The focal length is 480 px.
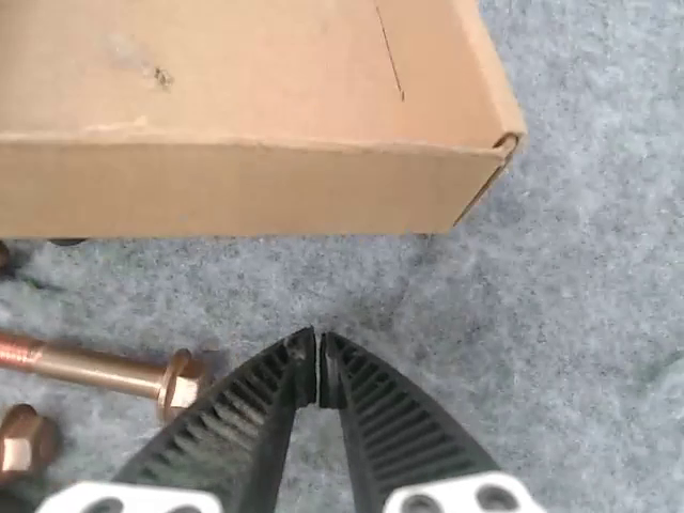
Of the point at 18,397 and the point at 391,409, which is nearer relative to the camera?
the point at 391,409

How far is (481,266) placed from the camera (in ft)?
0.538

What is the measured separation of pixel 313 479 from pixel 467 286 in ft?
0.252

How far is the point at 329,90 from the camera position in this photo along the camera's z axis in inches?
6.78

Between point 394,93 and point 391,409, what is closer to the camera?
point 391,409

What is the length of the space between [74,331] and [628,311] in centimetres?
18.0

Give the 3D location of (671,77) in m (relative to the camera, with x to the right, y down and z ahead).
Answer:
(0.139, -0.073, 0.201)

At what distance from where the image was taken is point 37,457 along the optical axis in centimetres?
12.8

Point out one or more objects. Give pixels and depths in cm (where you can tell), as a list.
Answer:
- bolt (97,369): 13.3 cm
- box wall (247,187)

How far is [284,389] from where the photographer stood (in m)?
0.106

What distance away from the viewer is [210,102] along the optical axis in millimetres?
164

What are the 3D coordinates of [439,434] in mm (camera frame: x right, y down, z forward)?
(18, 33, 88)

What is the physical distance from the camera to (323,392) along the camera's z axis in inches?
4.65

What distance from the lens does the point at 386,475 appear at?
0.260 feet

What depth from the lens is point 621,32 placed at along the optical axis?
0.669 ft

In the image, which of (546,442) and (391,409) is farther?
(546,442)

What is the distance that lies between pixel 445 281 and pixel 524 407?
0.152 ft

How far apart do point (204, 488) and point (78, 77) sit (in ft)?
0.464
